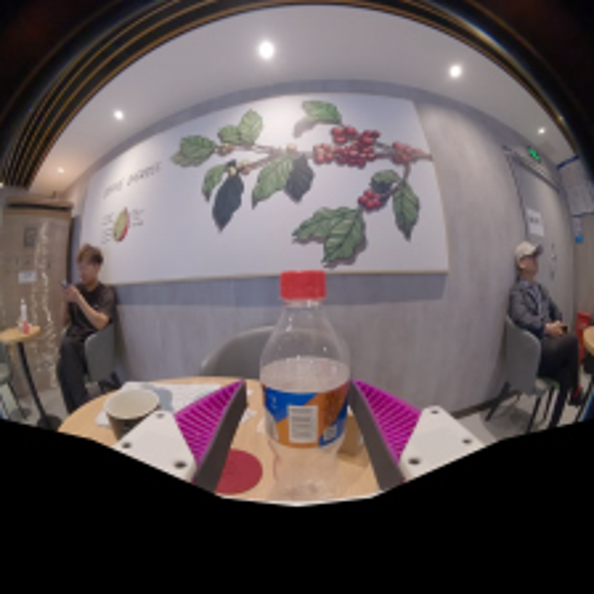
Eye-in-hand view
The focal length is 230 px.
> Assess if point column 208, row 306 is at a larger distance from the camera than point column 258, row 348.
Yes
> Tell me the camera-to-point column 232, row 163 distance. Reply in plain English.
Along the camera's viewing axis, point column 232, row 163 is 116.0 cm out.
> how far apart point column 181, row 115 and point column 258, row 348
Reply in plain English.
Measured point to point, point column 181, row 115 and point column 258, row 348 are 177.8 cm apart.
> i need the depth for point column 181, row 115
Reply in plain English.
From the lens, point column 181, row 115 is about 117.0 cm away.
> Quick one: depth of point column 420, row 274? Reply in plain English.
The distance between the lens and point column 420, row 274 is 112.4 cm.
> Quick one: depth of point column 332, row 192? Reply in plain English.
In this image, the depth of point column 332, row 192 is roughly 111.2 cm.
